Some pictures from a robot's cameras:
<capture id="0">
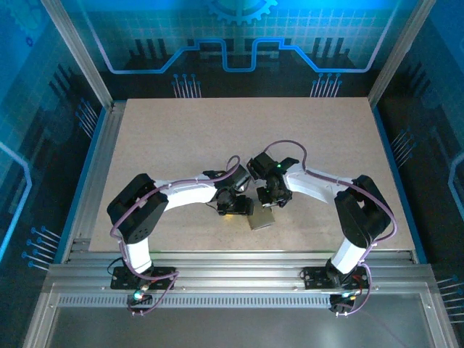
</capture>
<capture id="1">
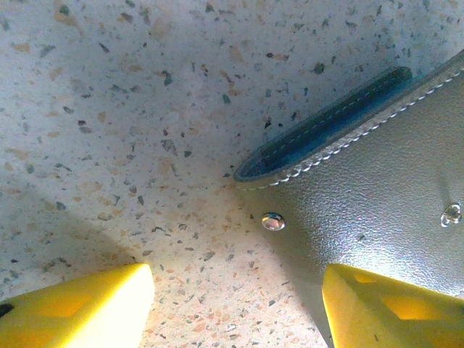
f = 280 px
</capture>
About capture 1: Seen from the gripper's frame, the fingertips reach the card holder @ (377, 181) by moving 43 millimetres right, 32 millimetres up and 8 millimetres forward.
